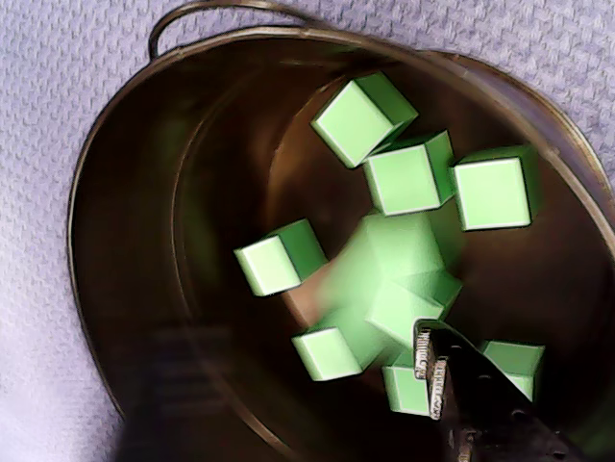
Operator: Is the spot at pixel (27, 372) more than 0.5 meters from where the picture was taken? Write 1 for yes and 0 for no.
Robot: 0
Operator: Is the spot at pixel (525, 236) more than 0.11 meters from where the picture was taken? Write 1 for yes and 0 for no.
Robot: 1
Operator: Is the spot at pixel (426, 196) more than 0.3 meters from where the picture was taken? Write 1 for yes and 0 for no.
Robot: 0
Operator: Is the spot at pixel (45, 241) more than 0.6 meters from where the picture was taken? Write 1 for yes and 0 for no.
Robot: 0
